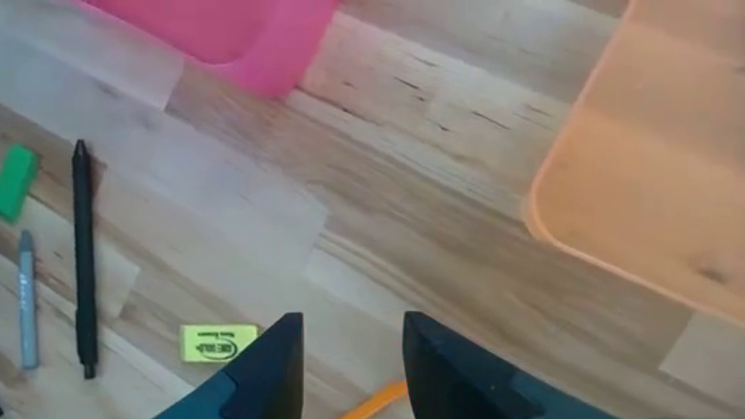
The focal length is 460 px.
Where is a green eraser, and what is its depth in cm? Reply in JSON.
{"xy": [16, 177], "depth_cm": 28.9}
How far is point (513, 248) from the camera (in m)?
0.222
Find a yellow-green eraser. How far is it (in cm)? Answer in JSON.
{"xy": [212, 342], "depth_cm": 25.4}
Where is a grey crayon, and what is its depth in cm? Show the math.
Pixel: (28, 261)
Endpoints: (24, 231), (30, 369)
Apparent size = √((30 - 24)² + (369 - 231)²) = 138 px
True size ≈ 8.8 cm
Distance = focal length × true size / apparent size = 460 × 8.8 / 138 = 29.3 cm
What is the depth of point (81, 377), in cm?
28.1
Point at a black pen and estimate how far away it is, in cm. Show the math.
Pixel: (87, 310)
Endpoints: (82, 140), (88, 378)
Apparent size = √((88 - 82)² + (378 - 140)²) = 238 px
True size ≈ 14.6 cm
Distance = focal length × true size / apparent size = 460 × 14.6 / 238 = 28.2 cm
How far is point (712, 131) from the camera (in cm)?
20.1
